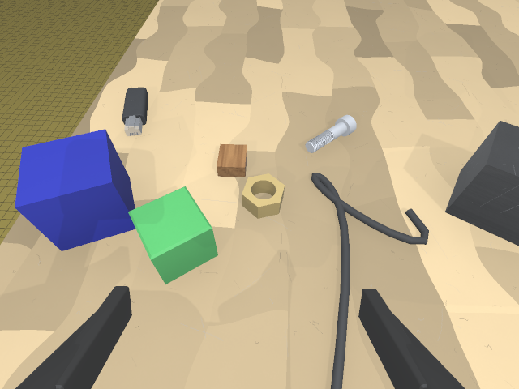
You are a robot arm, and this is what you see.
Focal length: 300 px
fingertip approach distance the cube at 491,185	6.9 cm
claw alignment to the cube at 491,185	14.2 cm to the right, then 2.5 cm up
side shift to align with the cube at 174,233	3.8 cm to the left
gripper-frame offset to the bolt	6.4 cm to the right, then 4.7 cm up, then 14.2 cm forward
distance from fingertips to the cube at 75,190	10.9 cm
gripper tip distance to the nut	10.8 cm
